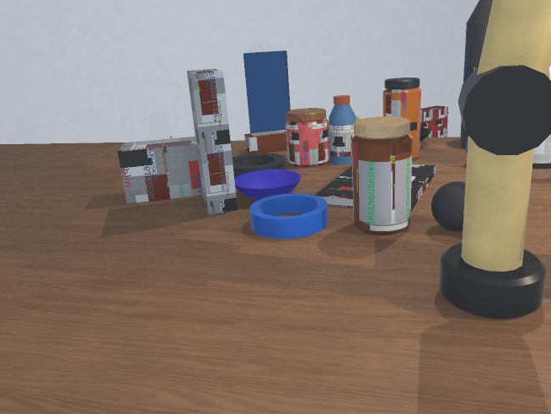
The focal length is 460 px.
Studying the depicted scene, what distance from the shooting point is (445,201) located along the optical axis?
19.80 inches

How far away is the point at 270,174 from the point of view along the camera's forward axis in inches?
28.98

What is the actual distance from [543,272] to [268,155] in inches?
22.06

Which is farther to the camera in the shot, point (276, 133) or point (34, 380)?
point (276, 133)

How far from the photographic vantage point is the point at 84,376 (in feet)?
1.11

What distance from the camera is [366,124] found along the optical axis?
50.0 centimetres

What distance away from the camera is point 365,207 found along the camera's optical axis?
0.53 metres

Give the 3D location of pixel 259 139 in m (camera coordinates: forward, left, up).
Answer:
(0.973, 0.034, 0.142)

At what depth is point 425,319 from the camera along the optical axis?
0.37 m

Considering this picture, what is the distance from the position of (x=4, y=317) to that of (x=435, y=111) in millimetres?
1847

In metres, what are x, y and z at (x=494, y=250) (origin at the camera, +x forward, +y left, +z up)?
(0.357, -0.171, -0.033)

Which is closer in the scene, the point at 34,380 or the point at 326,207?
the point at 34,380

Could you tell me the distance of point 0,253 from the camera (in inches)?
22.36

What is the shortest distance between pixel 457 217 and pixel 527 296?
6.17 inches

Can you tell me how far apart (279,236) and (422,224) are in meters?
0.17

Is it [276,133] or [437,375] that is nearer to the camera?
[437,375]

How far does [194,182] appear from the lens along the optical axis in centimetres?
72.0

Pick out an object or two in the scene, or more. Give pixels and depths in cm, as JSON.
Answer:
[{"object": "bowl", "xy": [266, 181], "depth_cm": 73.3}, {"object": "ball", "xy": [449, 206], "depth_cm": 49.9}, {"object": "bottle", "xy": [341, 131], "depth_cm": 82.4}]
